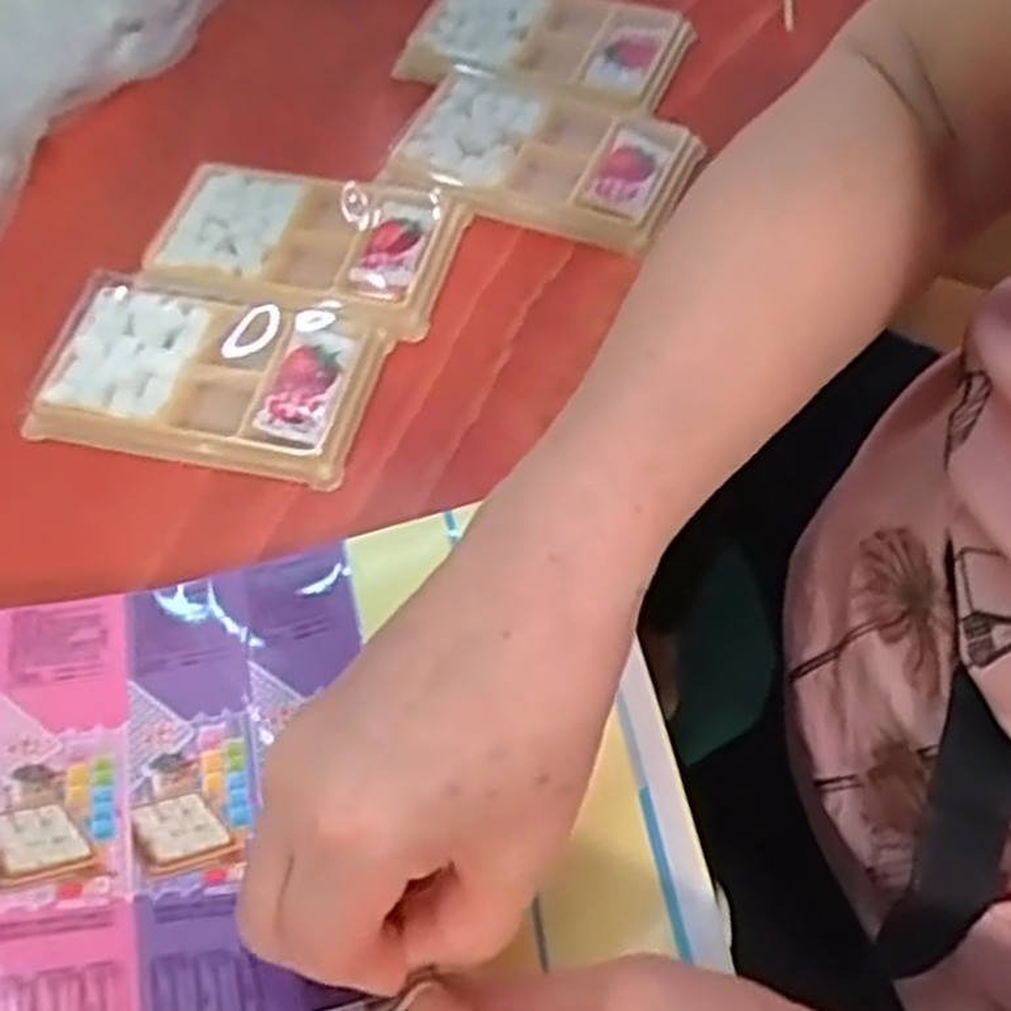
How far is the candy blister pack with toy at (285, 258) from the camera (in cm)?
44.8
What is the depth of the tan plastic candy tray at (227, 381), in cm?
41.3
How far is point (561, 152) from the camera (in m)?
0.460
